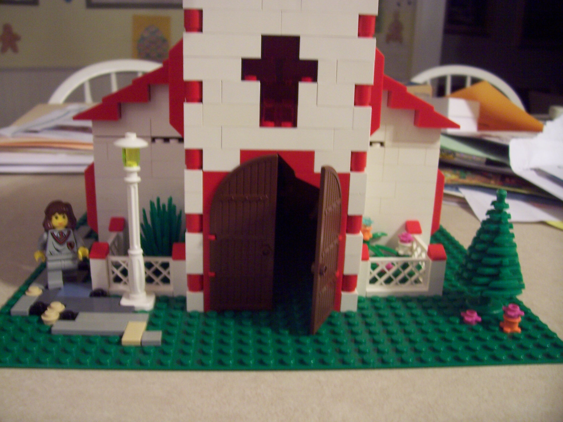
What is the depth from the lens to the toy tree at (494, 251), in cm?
25.9
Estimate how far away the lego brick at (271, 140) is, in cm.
24.1
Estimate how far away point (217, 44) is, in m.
0.226
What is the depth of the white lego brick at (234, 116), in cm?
23.6
